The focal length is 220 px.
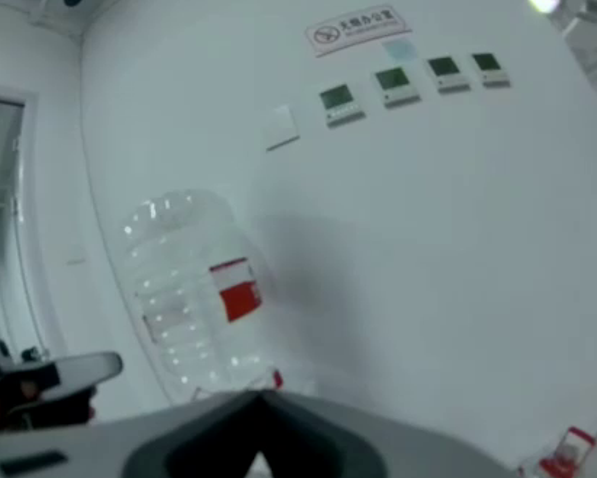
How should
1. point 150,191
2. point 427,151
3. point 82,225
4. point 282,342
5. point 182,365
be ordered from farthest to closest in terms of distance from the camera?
point 82,225 → point 150,191 → point 282,342 → point 427,151 → point 182,365

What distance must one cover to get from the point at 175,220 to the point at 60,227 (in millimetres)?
886

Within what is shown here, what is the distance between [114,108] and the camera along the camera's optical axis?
2.123 ft

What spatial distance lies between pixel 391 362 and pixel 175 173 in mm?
725

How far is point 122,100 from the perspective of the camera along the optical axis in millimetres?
631

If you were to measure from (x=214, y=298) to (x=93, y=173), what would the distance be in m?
0.896

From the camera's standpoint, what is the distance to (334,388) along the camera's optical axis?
450 millimetres

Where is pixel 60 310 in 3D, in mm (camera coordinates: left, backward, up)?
(922, -519, -231)

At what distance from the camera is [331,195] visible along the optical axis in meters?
0.459

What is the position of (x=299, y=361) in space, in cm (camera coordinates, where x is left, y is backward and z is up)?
(-1.1, -47.1, -28.7)

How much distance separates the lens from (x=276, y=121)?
48.7cm

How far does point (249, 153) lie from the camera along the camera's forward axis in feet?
1.651

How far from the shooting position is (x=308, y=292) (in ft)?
1.537

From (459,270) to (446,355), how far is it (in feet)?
0.583

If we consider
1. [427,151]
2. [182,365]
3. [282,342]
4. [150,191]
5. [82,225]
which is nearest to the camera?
[182,365]

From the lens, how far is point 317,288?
0.465 meters

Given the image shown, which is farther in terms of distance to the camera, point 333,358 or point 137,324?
point 137,324

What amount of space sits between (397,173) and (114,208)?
34.38 inches

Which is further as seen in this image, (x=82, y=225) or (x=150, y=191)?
(x=82, y=225)

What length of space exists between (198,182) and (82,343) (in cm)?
81.5

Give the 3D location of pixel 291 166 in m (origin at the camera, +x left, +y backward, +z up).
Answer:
(0.013, -0.479, 0.157)

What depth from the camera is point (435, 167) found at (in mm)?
411

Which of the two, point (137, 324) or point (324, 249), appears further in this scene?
point (137, 324)
